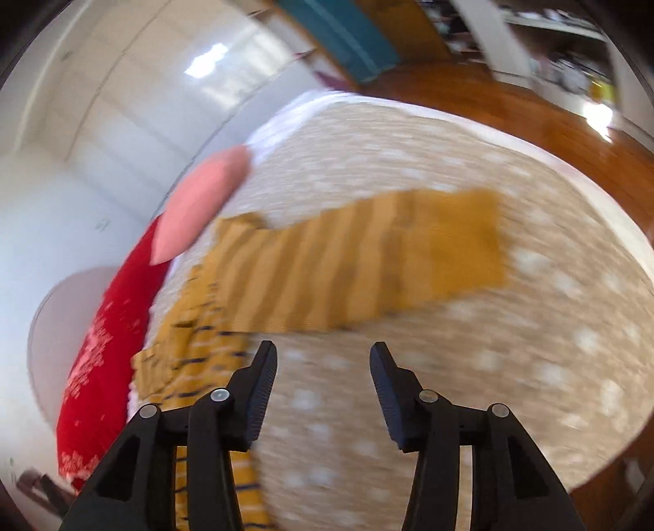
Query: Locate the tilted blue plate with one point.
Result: There isn't a tilted blue plate in this view.
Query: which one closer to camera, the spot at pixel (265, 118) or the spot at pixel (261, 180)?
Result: the spot at pixel (261, 180)
